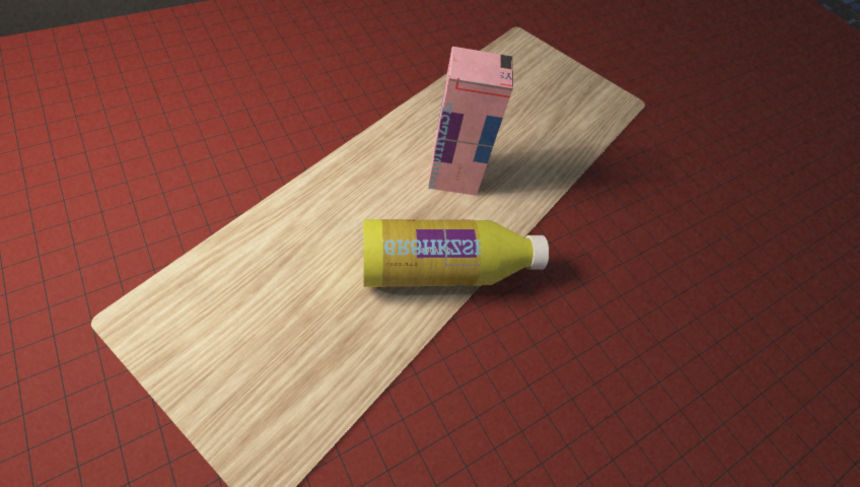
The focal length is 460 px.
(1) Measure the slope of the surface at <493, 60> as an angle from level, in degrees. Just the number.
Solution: 0
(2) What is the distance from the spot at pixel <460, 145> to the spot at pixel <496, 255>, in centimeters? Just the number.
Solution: 10.7
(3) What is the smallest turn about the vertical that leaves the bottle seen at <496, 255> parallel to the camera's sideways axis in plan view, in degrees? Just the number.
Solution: 4
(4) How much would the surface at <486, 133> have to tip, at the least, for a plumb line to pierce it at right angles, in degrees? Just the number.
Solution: 90
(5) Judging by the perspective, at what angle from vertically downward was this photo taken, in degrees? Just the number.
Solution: 32
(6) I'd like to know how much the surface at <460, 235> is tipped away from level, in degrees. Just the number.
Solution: 1
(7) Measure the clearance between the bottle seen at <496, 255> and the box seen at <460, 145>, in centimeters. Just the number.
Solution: 5.5
